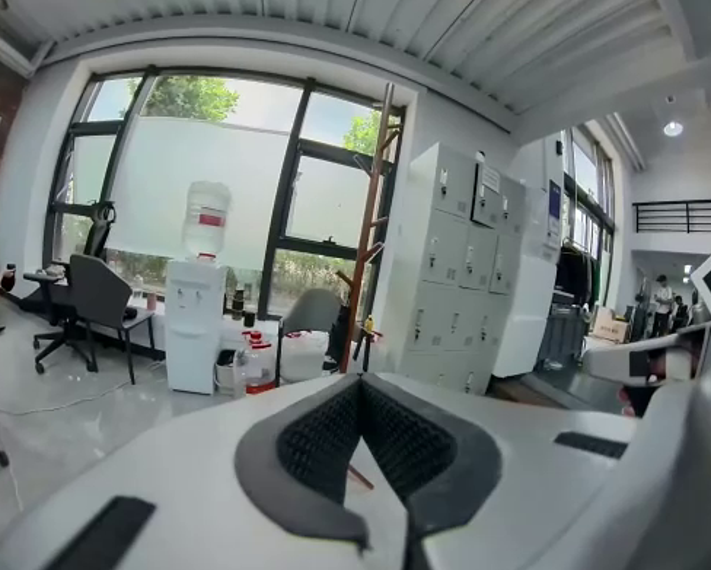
Quick check: how far is point <517, 210> from the stand @ <364, 232>?
Answer:
around 1.46 meters
Quick check: how far is point <362, 319> from point <311, 98>?
Answer:
around 2.10 meters
Quick check: how far is point <308, 369> from point <169, 341>?
Answer:
around 0.86 meters
Quick check: how far is point <187, 172> from point <283, 257>?
Answer:
around 1.11 meters
What margin of depth does point <187, 172> have over point <308, 369>?
Answer:
around 0.37 meters
What's the camera depth reading for point <311, 98>?
Answer:
around 1.58 meters
Say the depth of the stand @ <364, 232>.
Answer:
around 0.73 meters
